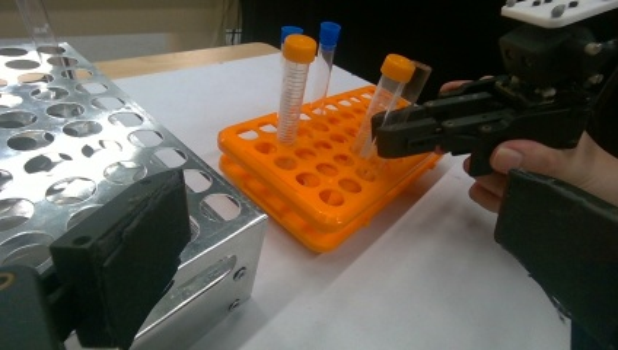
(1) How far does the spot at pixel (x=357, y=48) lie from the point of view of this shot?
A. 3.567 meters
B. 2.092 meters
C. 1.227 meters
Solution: C.
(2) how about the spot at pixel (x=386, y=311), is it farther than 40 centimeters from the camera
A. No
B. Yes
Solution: A.
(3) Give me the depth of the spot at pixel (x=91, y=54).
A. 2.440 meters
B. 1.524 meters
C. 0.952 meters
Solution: B.
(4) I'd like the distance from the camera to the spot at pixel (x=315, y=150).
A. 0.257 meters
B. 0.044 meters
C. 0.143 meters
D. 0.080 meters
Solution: A.
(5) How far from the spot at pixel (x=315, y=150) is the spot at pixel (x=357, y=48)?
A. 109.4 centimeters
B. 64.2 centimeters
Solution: A.
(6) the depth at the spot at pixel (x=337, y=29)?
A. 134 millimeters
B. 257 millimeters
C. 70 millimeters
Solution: B.
